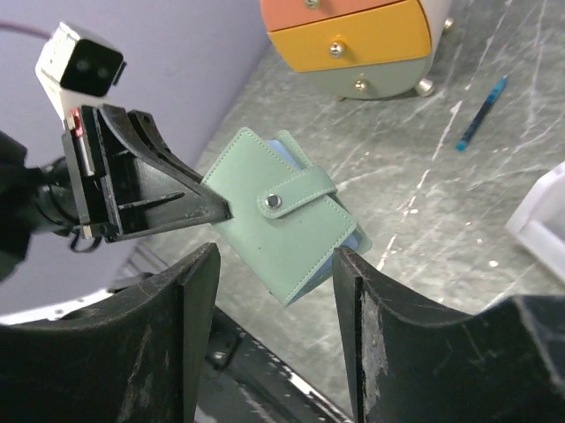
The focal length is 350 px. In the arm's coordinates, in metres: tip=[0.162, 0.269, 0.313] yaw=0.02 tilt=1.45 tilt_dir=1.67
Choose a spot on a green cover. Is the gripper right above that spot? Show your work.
Green cover: at (287, 241)
Spot straight below the gripper: (442, 348)
Offset right in the image ~ -0.038 m
Offset up in the image ~ 0.039 m
Image right, in the arm's axes = (cos(yaw), sin(yaw)) = (cos(0.02), sin(0.02)) = (1.000, 0.020)
Image up, in the arm's axes = (-sin(yaw), cos(yaw)) = (-0.020, 1.000)
Move = offset right * image right + offset up * image up = -0.038 * (1.000, 0.020) + 0.039 * (-0.020, 1.000) = (-0.039, 0.038) m
New position = tip + move = (0.162, 0.269) + (-0.039, 0.038) = (0.123, 0.307) m
Distance to move = sqrt((-0.039)**2 + 0.038**2) = 0.054 m
Lined up (within 0.02 m)? 0.054 >= 0.02, so no
